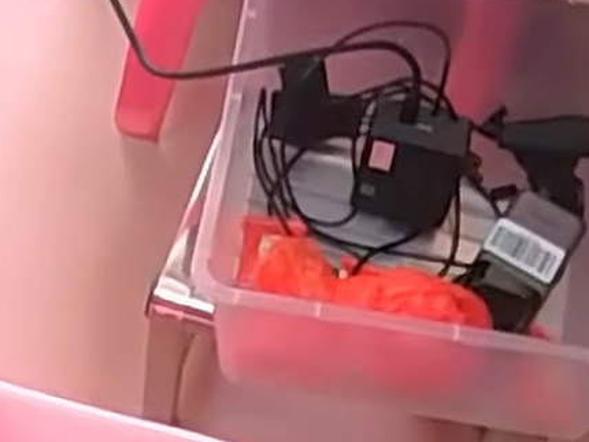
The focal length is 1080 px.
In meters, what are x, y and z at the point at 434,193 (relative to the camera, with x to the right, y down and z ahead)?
(0.102, -0.020, 0.797)

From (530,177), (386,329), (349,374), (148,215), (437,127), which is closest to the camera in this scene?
(386,329)

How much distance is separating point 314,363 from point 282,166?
8.25 inches

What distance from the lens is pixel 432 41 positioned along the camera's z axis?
2.611 ft

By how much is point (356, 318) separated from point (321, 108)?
284 mm

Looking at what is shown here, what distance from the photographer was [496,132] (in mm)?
874

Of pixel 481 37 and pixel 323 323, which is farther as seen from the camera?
pixel 481 37

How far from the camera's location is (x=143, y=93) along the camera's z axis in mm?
1070

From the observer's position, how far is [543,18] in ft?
2.715

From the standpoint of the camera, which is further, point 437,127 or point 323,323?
point 437,127

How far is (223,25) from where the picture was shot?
101.0 centimetres

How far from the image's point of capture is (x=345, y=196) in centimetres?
82.2

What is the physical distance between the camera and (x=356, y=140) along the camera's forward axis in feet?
2.788

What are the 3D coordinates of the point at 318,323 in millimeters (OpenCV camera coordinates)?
(13, 58, 610)

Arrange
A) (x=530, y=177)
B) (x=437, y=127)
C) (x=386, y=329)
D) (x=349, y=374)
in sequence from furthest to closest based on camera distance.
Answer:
(x=530, y=177)
(x=437, y=127)
(x=349, y=374)
(x=386, y=329)

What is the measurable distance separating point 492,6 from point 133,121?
0.427 m

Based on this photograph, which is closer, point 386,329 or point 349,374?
point 386,329

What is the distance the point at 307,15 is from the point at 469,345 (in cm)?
30.2

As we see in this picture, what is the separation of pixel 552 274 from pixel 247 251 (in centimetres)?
21.6

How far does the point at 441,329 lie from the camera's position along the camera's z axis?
60.7 cm

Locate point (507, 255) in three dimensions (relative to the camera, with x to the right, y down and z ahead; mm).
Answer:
(148, 24, 767)

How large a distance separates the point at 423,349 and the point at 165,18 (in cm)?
53.8

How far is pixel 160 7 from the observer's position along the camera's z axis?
3.398ft
